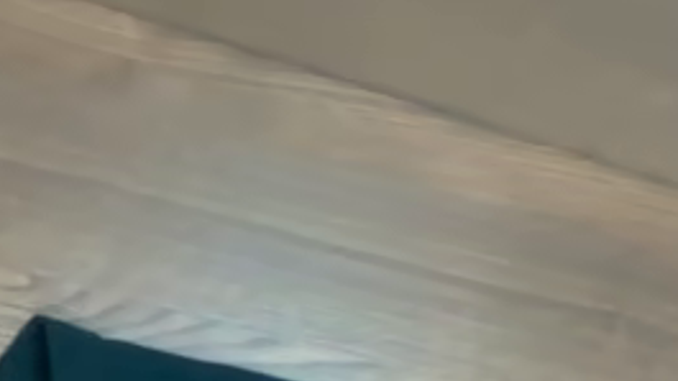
The z-distance from the camera to the surface at (428,180) is 742mm.
The z-distance from the camera to the surface at (272,21) is 712mm.
The z-distance from the camera to the surface at (556,295) is 731mm.
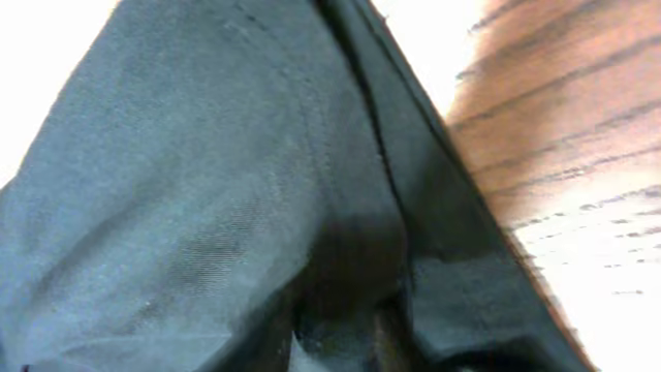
The z-distance from the camera to the surface at (659,189) is 71mm.
The z-distance from the camera to the surface at (430,95) is 78mm.
The z-distance from the camera to the surface at (528,336) is 96mm.
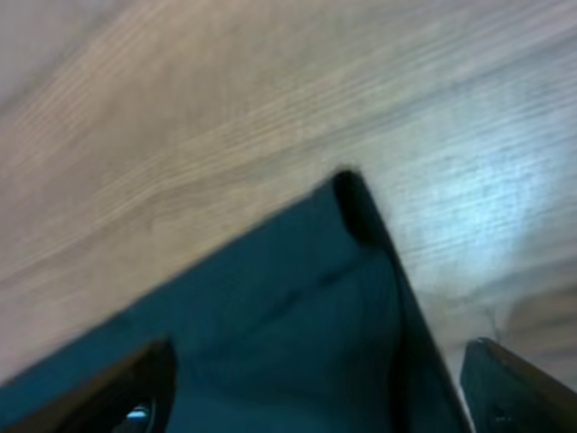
The z-distance from the camera to the surface at (138,212) is 282mm.
The z-distance from the camera to the surface at (28,389) is 354mm.
The z-distance from the camera to the surface at (521,160) is 152mm.
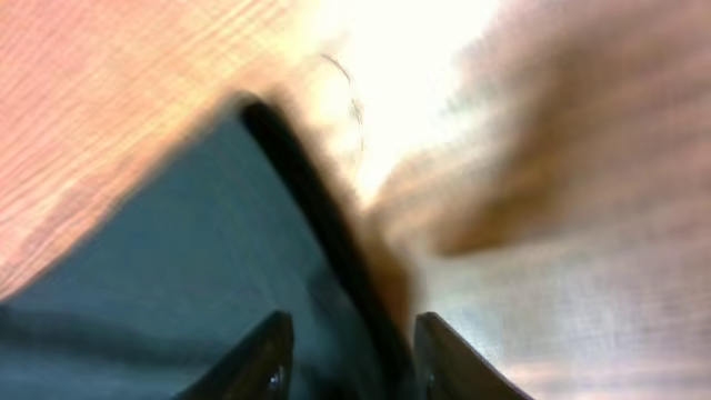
The z-distance from the camera to the surface at (371,171) is 108mm.
The z-distance from the camera to the surface at (447,307) is 114mm.
The z-distance from the camera to the surface at (430,63) is 93mm.
